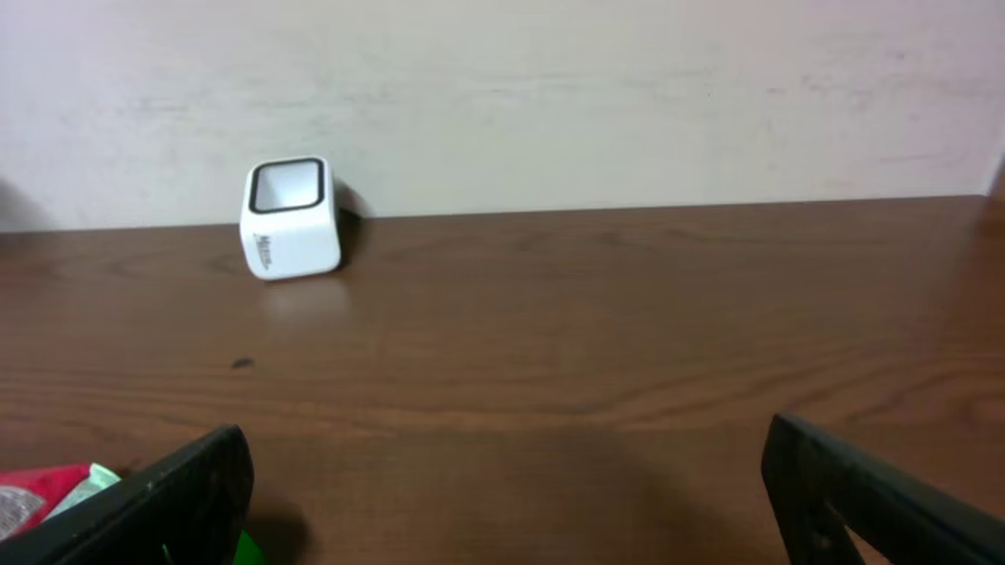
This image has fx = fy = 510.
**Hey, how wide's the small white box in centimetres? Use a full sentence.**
The span of the small white box from edge to edge is 8.7 cm.

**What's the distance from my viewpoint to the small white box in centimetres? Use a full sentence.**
The z-distance from the camera to the small white box is 47.3 cm.

